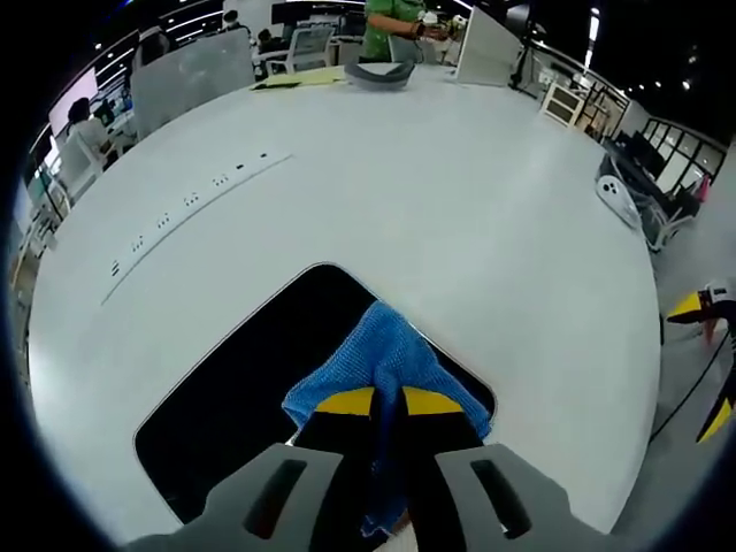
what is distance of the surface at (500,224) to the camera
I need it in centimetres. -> The surface at (500,224) sits about 22.5 centimetres away.
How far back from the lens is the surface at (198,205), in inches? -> It's roughly 7.9 inches from the lens.
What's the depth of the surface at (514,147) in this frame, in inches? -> 14.0 inches or so.
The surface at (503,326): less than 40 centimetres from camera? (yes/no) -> Yes
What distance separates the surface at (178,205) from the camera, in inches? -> Roughly 7.9 inches.
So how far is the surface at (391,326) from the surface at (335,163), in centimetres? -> That's roughly 20.6 centimetres.
